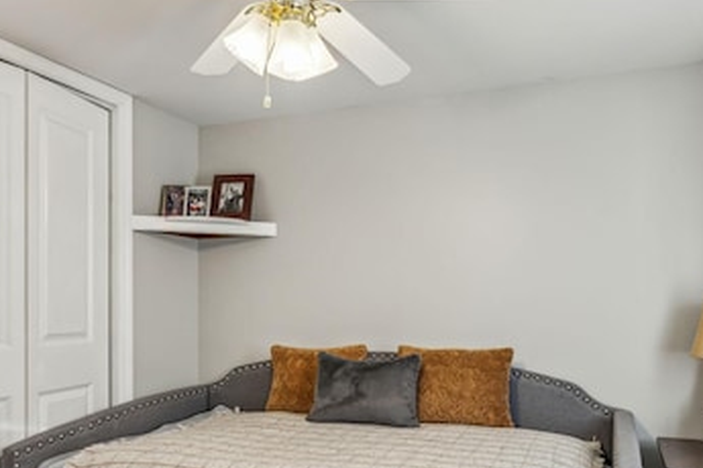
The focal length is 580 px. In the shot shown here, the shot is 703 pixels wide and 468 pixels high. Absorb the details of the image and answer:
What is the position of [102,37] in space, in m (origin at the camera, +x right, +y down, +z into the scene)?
(-0.95, -0.73, 2.42)

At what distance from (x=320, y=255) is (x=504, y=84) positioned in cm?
126

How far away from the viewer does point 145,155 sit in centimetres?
315

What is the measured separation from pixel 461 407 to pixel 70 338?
5.81 ft

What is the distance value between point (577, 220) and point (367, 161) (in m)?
1.11

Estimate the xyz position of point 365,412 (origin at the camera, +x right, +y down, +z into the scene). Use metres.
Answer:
(0.07, 0.80, 2.48)

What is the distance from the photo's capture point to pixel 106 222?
9.43 feet

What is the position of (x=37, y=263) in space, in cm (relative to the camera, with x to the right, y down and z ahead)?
(-129, 14, 248)

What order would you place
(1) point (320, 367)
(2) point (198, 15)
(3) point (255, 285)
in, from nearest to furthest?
(2) point (198, 15)
(1) point (320, 367)
(3) point (255, 285)

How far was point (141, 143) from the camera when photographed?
10.3 feet

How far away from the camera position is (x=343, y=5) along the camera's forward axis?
6.94 feet

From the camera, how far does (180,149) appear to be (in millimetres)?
3409

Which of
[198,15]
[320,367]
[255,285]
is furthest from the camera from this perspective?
[255,285]

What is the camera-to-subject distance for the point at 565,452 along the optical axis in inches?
78.0

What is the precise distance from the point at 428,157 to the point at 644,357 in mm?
1396

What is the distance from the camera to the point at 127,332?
2867mm

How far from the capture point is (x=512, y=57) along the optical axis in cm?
250

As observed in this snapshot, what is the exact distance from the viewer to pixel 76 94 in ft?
9.17

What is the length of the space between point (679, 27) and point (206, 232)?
2.28 metres

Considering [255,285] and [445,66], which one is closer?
[445,66]

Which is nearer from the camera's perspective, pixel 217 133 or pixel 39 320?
pixel 39 320

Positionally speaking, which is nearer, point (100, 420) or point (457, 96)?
point (100, 420)

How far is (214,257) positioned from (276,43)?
1896 millimetres
